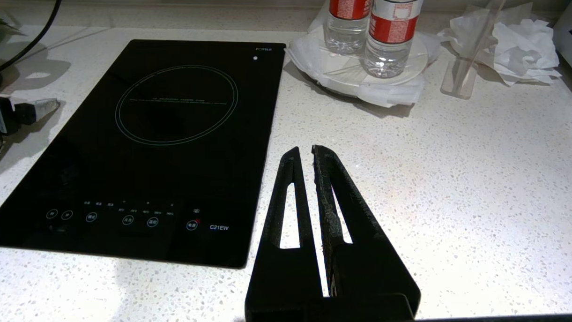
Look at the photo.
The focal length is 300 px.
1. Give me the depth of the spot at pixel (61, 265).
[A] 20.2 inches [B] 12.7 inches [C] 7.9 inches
[B] 12.7 inches
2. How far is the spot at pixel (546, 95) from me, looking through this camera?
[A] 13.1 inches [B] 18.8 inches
[B] 18.8 inches
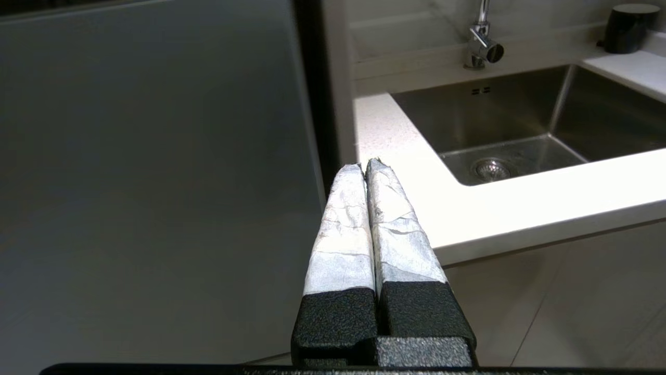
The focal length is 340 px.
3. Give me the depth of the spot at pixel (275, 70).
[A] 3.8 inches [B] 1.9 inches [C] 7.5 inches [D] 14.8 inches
[C] 7.5 inches
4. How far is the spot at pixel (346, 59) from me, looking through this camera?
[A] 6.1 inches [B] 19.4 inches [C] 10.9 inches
[C] 10.9 inches
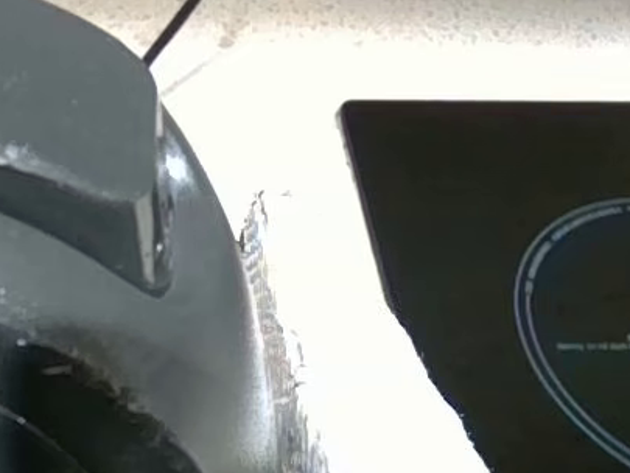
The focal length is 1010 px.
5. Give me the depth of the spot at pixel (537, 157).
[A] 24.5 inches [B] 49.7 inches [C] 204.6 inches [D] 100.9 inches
[A] 24.5 inches
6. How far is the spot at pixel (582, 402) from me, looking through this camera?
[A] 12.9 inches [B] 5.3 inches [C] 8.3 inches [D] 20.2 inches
[D] 20.2 inches
